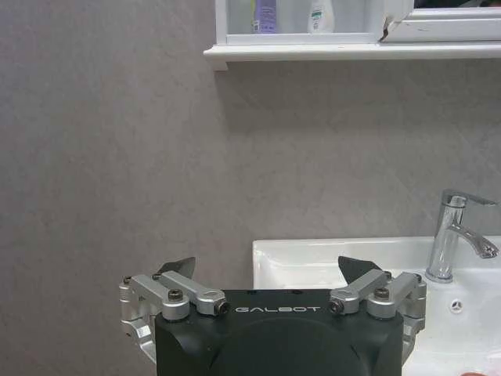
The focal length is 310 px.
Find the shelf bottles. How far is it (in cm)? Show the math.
Location: (265, 14)
Endpoints: (254, 16), (276, 16)
Size in pixels = 276 − 254 = 22 px
Physical size ≈ 3.9 cm
Depth = focal length × physical size / size in pixels = 310 × 3.9 / 22 = 55.0 cm
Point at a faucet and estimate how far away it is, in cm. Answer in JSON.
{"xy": [450, 236], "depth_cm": 61.1}
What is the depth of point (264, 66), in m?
0.623
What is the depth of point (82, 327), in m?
0.757
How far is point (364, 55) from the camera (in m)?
0.513
